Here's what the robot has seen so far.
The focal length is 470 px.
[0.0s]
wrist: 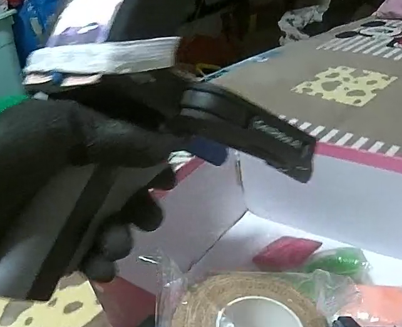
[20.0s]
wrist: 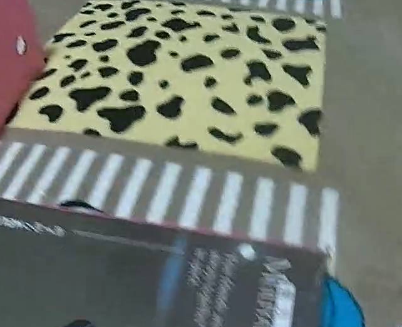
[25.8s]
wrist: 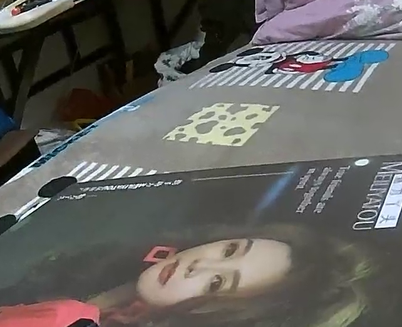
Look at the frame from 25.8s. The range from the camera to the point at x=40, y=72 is 72.2 inches.
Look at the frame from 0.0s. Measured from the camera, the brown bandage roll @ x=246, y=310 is 4.9 inches away.
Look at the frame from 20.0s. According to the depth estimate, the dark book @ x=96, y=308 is 9.2 inches from the camera.
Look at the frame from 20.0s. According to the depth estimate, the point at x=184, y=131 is 15.0 inches from the camera.
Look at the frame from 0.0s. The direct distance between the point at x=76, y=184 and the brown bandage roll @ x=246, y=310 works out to 4.3 inches.
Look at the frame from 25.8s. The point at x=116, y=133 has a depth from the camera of 30.2 inches.
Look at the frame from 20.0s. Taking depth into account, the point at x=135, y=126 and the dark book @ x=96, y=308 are 7.3 inches apart.
